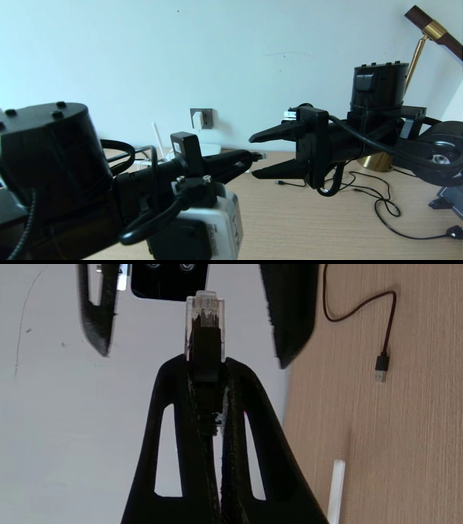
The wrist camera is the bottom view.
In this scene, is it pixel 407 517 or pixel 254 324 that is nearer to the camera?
pixel 407 517

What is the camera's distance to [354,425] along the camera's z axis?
1.625 ft

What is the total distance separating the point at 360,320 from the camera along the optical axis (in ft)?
1.727

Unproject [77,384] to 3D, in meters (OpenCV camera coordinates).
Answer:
(-0.202, -0.013, 0.528)

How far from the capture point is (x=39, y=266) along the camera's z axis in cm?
53.5

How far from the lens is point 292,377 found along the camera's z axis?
63.2 centimetres

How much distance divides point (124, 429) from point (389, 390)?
0.316m

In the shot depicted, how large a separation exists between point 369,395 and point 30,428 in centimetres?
40.5

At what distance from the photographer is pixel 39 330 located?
1.711ft

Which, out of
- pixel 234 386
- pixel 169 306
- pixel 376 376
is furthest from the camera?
pixel 169 306

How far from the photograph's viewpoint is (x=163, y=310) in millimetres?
585

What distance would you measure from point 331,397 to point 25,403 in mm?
386

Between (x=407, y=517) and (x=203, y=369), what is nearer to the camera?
(x=203, y=369)

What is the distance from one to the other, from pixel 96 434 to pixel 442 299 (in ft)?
1.353

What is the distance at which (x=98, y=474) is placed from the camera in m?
0.521

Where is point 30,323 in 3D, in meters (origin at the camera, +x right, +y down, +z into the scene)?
(-0.264, -0.093, 0.519)

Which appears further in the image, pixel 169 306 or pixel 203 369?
pixel 169 306

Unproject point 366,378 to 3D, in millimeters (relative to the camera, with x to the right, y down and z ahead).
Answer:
(148, -18, 496)

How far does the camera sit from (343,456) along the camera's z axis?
0.501 m

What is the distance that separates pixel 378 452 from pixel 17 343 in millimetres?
448

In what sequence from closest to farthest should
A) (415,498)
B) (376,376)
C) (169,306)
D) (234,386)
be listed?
1. (234,386)
2. (415,498)
3. (376,376)
4. (169,306)

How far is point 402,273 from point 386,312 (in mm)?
44

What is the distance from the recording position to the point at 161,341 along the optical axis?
575mm
